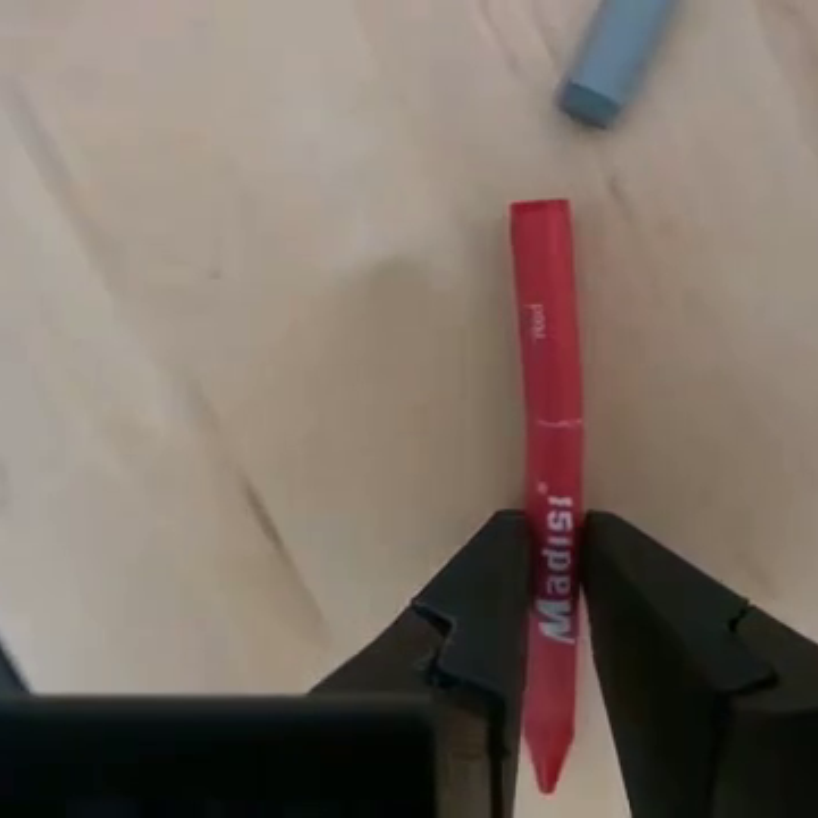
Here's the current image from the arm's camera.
Measured left/right from the fingertips, the grey crayon at [616, 57] sits 3 millimeters right.
With respect to the gripper tips, the lateral displacement of the red crayon at [544, 387] is 5 millimeters left.
The TCP must translate sideways to align with the printed label at [553, 596], by 3 millimeters left.
Along the camera's viewing axis, the printed label at [553, 596] is 97 millimeters out.
